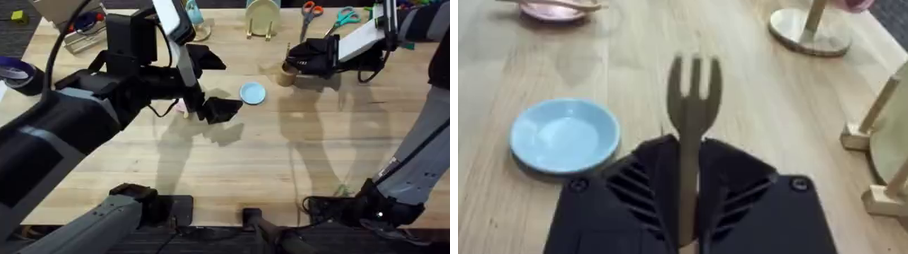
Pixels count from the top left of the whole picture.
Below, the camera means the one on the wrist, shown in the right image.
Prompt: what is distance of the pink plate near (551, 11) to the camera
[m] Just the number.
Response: 0.454

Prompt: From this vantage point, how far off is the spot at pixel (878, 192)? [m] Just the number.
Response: 0.294

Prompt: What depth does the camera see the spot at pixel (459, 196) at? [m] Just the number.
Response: 0.264

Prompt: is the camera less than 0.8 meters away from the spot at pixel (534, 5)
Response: yes

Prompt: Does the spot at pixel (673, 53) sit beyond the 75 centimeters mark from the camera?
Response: no

